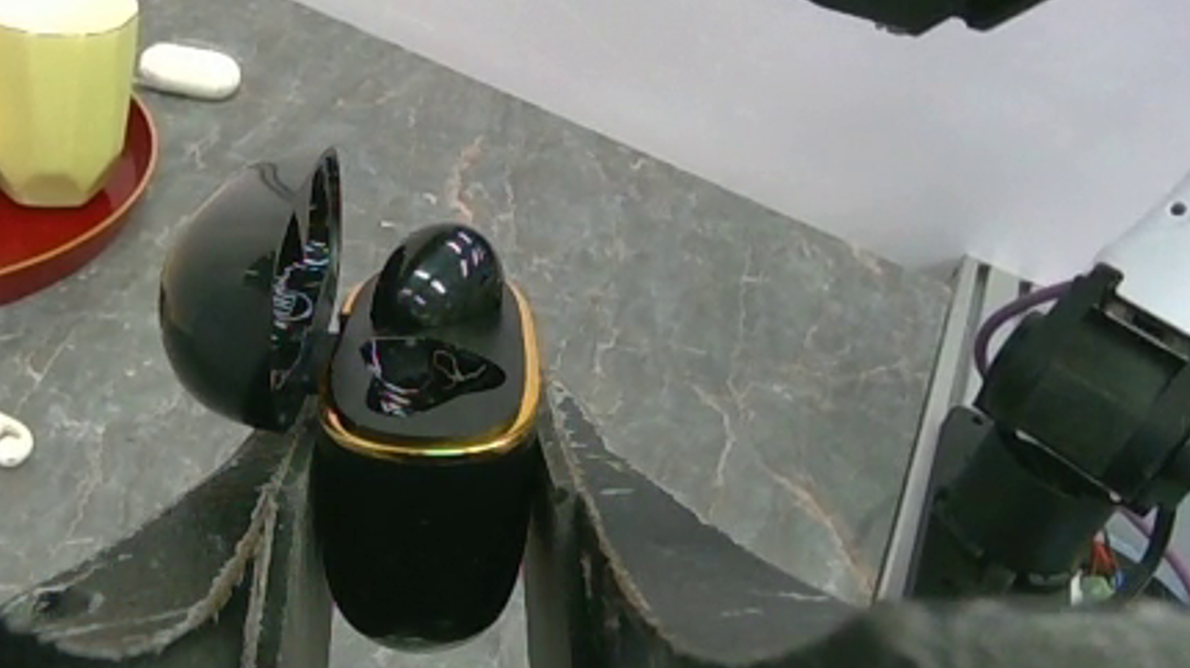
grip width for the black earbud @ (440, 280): 1.5 cm
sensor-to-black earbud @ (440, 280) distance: 12.5 cm
